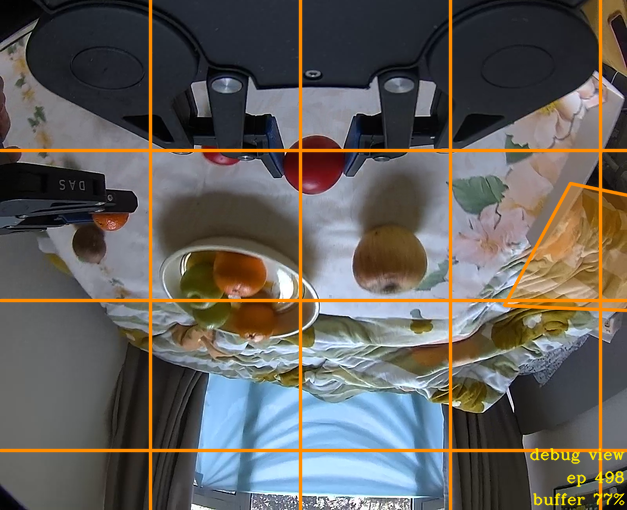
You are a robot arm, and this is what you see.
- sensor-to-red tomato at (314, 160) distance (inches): 5.4
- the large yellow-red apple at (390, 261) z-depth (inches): 9.8
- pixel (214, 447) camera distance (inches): 45.8
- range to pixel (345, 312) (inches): 16.1
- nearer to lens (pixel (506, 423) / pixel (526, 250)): pixel (526, 250)
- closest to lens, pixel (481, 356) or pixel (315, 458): pixel (481, 356)
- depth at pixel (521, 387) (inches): 43.6
